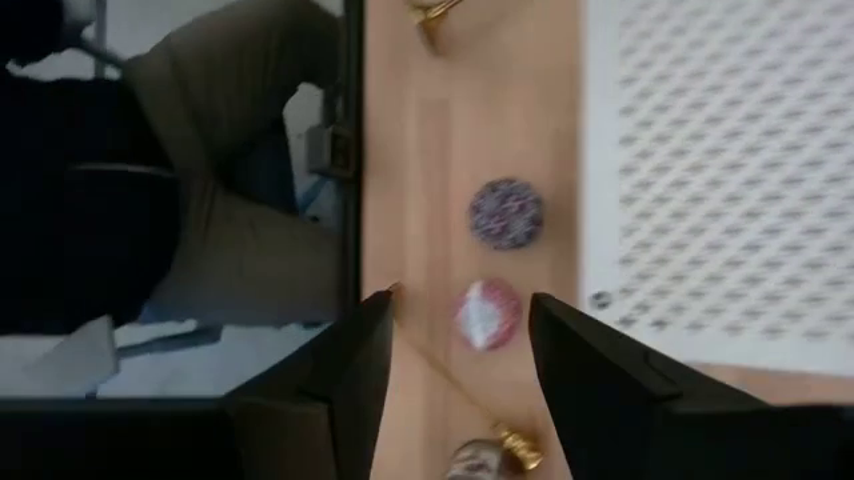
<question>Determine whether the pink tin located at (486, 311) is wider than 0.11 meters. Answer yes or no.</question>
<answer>no</answer>
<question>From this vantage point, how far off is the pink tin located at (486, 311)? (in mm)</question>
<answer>361</answer>
